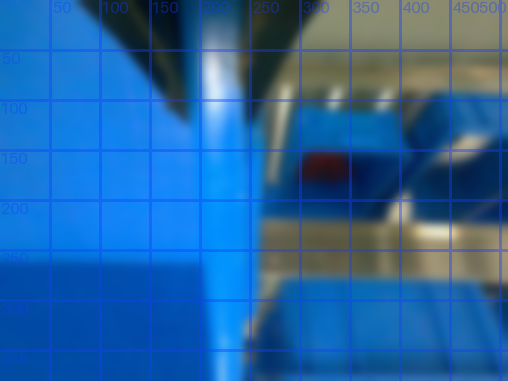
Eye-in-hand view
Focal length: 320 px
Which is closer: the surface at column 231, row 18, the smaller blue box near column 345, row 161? the surface at column 231, row 18
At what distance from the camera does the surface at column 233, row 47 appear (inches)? approx. 2.9 inches
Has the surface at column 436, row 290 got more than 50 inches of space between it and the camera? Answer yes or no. no
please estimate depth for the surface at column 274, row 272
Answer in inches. approx. 21.2 inches
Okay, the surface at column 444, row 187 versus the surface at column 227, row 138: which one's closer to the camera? the surface at column 227, row 138
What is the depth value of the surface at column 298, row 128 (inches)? approx. 36.5 inches
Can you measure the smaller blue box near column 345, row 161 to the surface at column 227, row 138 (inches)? approx. 44.0 inches
